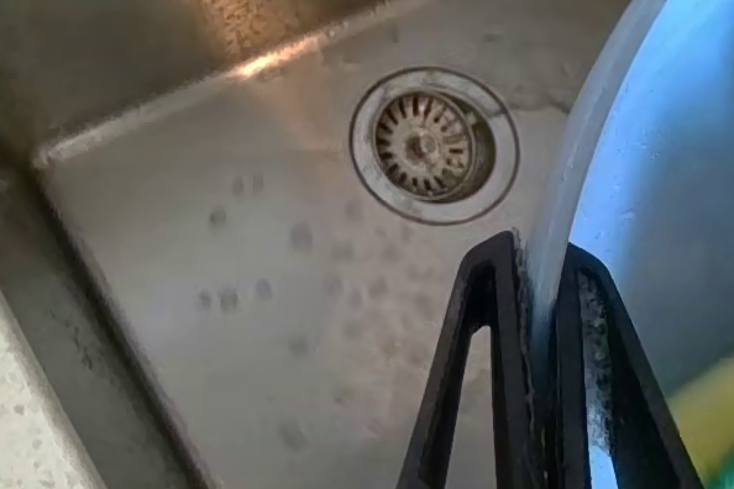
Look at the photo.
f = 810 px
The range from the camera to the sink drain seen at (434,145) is 538 millimetres.
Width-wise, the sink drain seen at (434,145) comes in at 113 millimetres.
